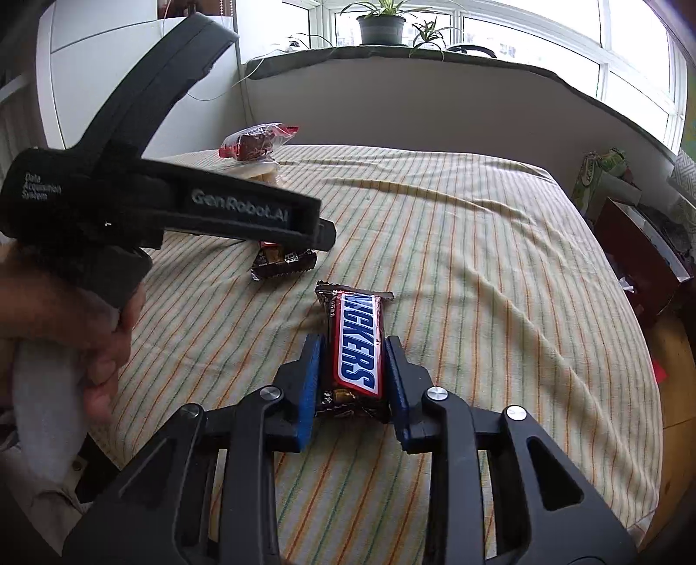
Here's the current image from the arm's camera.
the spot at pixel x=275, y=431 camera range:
2.5 in
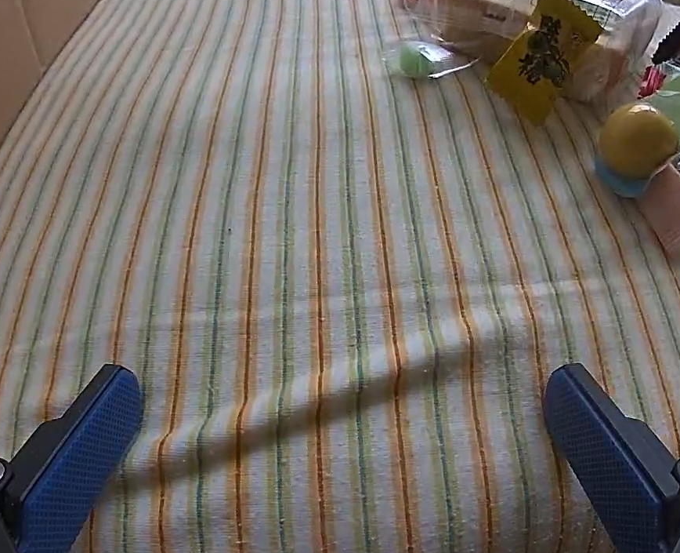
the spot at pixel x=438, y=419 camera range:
4.5 in
